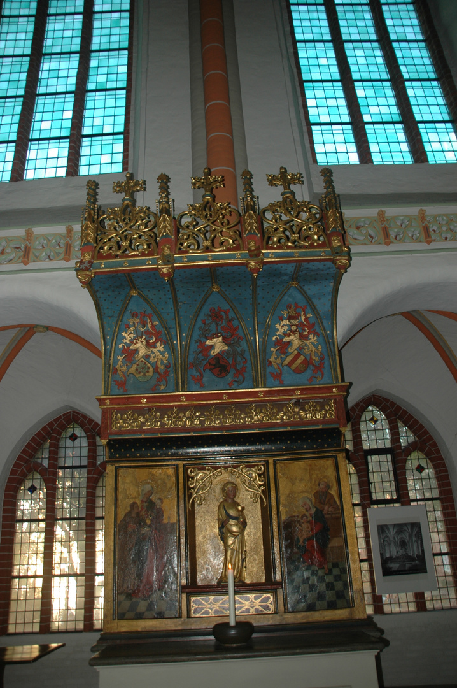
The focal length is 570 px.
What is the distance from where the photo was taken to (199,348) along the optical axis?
6.20m

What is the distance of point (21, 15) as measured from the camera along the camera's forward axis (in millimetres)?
10312

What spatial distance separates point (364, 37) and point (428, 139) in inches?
107

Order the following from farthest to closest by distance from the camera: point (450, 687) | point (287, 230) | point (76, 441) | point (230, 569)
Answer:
1. point (76, 441)
2. point (450, 687)
3. point (287, 230)
4. point (230, 569)

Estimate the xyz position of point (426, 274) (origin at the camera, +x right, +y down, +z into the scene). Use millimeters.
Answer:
(2278, -801, 6543)

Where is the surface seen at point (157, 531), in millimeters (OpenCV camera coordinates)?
(-706, 1865, 5668)

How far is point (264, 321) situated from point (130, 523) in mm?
2501

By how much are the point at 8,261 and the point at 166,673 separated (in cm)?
466

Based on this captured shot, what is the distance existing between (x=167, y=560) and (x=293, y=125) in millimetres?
6096

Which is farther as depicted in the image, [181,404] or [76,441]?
[76,441]

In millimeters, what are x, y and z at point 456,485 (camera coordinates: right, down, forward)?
(3740, 2321, 9336)

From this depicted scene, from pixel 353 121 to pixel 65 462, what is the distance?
23.9ft

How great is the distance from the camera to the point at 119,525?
5645 millimetres

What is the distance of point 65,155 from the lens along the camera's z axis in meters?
8.67

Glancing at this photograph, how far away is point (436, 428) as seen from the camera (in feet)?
31.1

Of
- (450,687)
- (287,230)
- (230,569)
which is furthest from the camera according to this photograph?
(450,687)

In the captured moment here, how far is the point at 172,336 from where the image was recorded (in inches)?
244

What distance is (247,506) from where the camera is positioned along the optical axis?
5.78 metres

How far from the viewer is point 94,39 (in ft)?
33.0

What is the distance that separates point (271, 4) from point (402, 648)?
10735 millimetres

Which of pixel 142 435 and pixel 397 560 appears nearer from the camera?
pixel 142 435

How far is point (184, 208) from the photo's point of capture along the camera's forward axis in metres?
7.10

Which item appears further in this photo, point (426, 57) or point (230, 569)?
point (426, 57)
